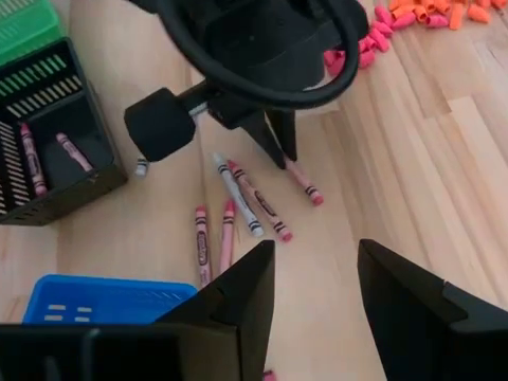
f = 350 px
(1) So how far away from us is the black basket seen at (37, 93) in this picture? [millimetres]
Solution: approx. 338 mm
(2) So how far away from us is the magenta crayon seen at (241, 178) in this picture? [millimetres]
Solution: approx. 302 mm
(3) So how far away from us is the blue basket seen at (72, 300) in this picture? [millimetres]
Solution: approx. 245 mm
(4) Exercise: find the lateral displacement from the fingertips to the black basket seen at (37, 93). [millimetres]
Solution: 259 mm left
(5) how much sideways and how much vertical for the gripper to target the blue basket seen at (72, 300)
[millimetres]
Solution: 164 mm left; 102 mm down
(6) Work out how far left or right the magenta crayon seen at (241, 178) is from the claw. [millimetres]
Solution: 50 mm left
(7) Looking at the wrist feed, should the fingers be moved up or down to point at the black basket seen at (37, 93)?
Solution: up
